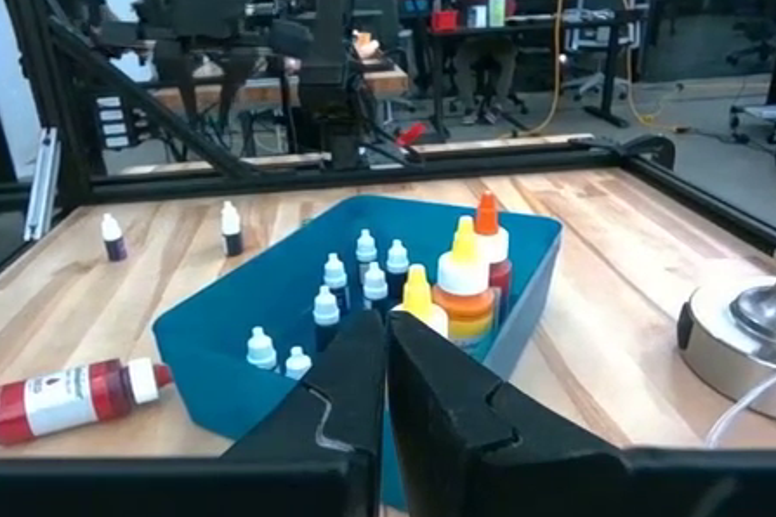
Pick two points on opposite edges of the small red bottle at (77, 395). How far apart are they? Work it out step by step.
True size ~ 3.4 cm
Edges: (71, 368), (84, 424)
Size in the image = sqrt((84 - 71)**2 + (424 - 368)**2) = 57 px
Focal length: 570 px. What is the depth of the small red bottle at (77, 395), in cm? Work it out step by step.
Distance = focal length * true size / size in the image = 570 * 3.4 / 57 = 34.0 cm
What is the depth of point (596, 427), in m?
0.319
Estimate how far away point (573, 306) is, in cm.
44.1
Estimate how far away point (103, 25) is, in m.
0.488
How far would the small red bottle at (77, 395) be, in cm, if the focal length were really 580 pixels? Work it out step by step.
Distance = focal length * true size / size in the image = 580 * 3.4 / 57 = 34.6 cm
